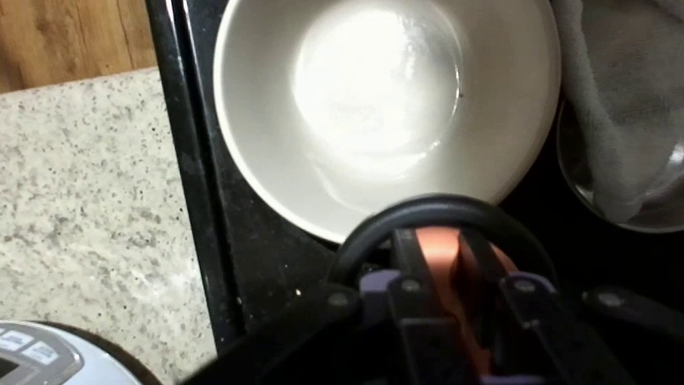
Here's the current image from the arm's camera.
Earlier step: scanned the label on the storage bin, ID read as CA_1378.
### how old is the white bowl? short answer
Can't tell from the photo

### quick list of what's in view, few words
White bowl, gray cloth, metal bowl, speckled counter, black stove, gripper, part of a white device with buttons

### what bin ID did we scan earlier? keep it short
CA_1378

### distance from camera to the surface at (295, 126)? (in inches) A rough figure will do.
Roughly 12 in from the viewpoint.

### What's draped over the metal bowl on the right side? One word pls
Cloth

